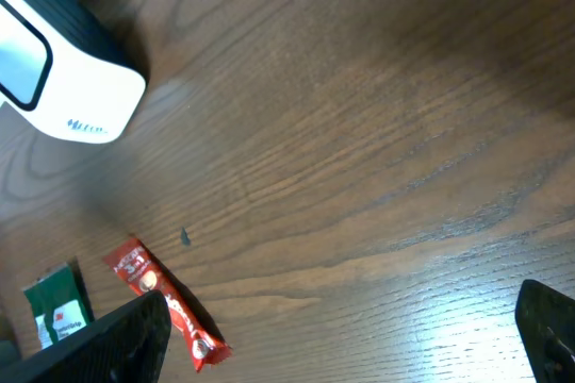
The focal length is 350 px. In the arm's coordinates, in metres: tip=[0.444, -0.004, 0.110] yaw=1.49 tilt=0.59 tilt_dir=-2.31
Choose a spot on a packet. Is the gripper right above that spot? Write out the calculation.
Packet: at (133, 264)
Spot straight below the gripper: (434, 236)
Offset right in the image ~ -0.275 m
Offset up in the image ~ -0.055 m
Image right, in the arm's axes = (cos(yaw), sin(yaw)) = (cos(1.49), sin(1.49)) = (0.081, 0.997)
Image up, in the arm's axes = (-sin(yaw), cos(yaw)) = (-0.997, 0.081)
Move = offset right * image right + offset up * image up = -0.275 * (0.081, 0.997) + (-0.055) * (-0.997, 0.081) = (0.033, -0.279) m
New position = tip + move = (0.444, -0.004) + (0.033, -0.279) = (0.477, -0.283) m
Length of the move = sqrt(0.033**2 + (-0.279)**2) = 0.281 m
Lined up (within 0.02 m)? 0.281 >= 0.02, so no
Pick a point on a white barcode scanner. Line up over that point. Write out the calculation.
White barcode scanner: at (72, 84)
Spot straight below the gripper: (434, 236)
Offset right in the image ~ -0.268 m
Offset up in the image ~ 0.102 m
Image right, in the arm's axes = (cos(yaw), sin(yaw)) = (cos(1.49), sin(1.49)) = (0.081, 0.997)
Image up, in the arm's axes = (-sin(yaw), cos(yaw)) = (-0.997, 0.081)
Move = offset right * image right + offset up * image up = -0.268 * (0.081, 0.997) + 0.102 * (-0.997, 0.081) = (-0.123, -0.259) m
New position = tip + move = (0.444, -0.004) + (-0.123, -0.259) = (0.321, -0.263) m
Length of the move = sqrt((-0.123)**2 + (-0.259)**2) = 0.287 m
Lined up before moving (within 0.02 m)? 0.287 >= 0.02, so no
